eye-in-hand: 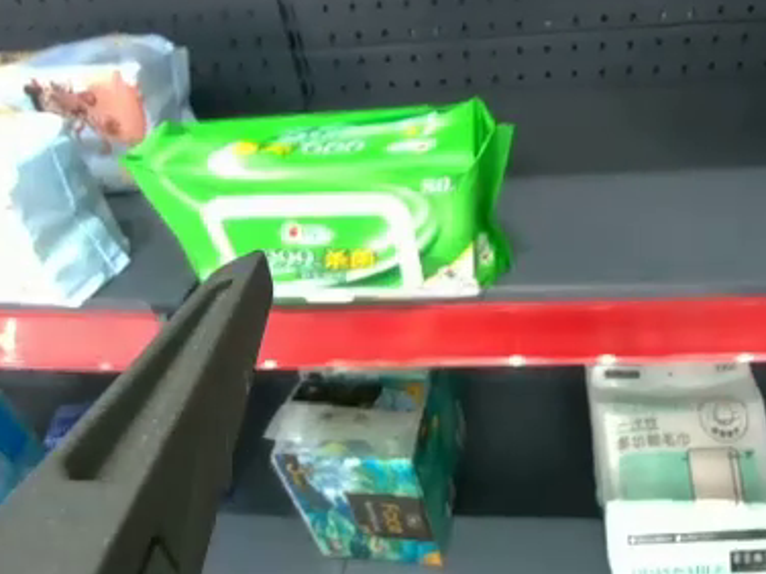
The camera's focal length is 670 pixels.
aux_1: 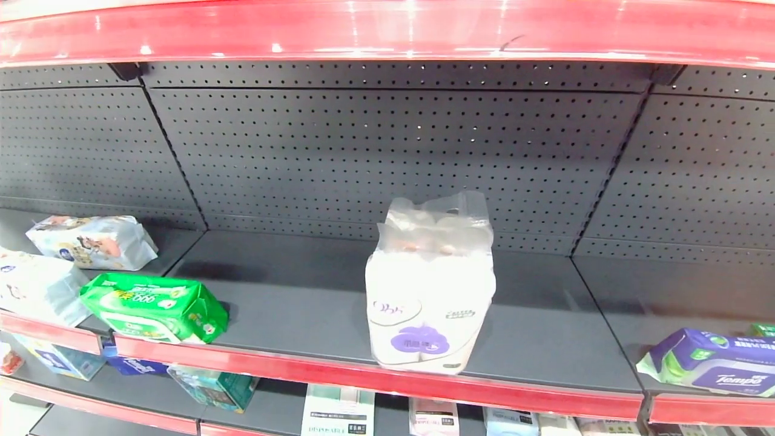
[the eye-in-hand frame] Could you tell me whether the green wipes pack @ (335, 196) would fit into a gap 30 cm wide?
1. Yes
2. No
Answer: 1
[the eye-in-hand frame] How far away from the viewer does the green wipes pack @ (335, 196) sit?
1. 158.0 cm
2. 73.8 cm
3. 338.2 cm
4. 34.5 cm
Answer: 4
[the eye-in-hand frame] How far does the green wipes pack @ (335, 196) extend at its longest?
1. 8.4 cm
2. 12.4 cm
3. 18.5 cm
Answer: 3
